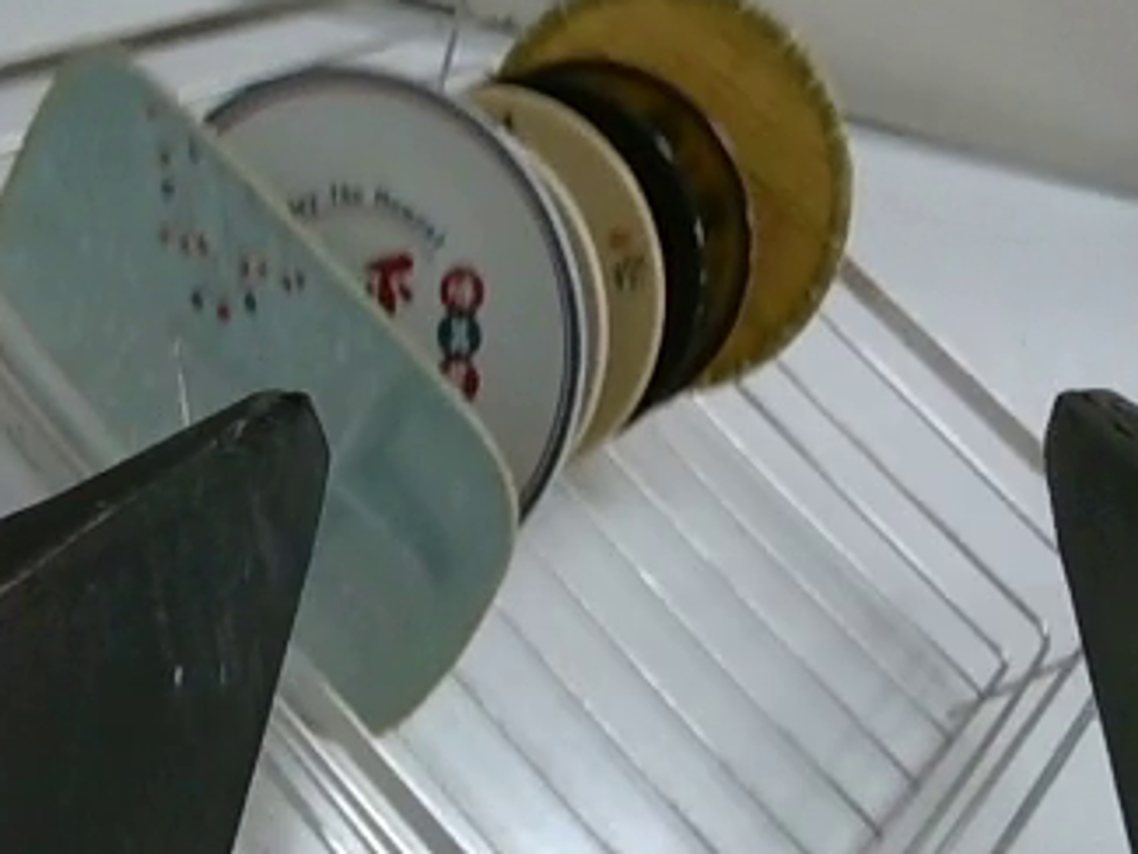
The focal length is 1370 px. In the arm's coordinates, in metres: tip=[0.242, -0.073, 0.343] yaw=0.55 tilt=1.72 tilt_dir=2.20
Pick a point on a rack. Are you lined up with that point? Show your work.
Rack: pixel (758, 719)
Spot straight below the gripper: below the picture
Gap right in the picture ≈ 0.184 m
Gap up in the picture ≈ 0.185 m
Picture right, in the arm's axes = (cos(yaw), sin(yaw)) = (cos(0.55), sin(0.55)) = (0.853, 0.523)
Picture up, in the arm's axes = (-sin(yaw), cos(yaw)) = (-0.523, 0.853)
Move = gap right × picture right + gap up × picture up = 0.184 × (0.853, 0.523) + 0.185 × (-0.523, 0.853) = (0.060, 0.254) m
Goal = tip + move = (0.242, -0.073) + (0.060, 0.254) = (0.302, 0.181) m
Distance to move = √(0.060² + 0.254²) = 0.261 m
Lined up (within 0.02 m)? 0.261 ≥ 0.02, so no
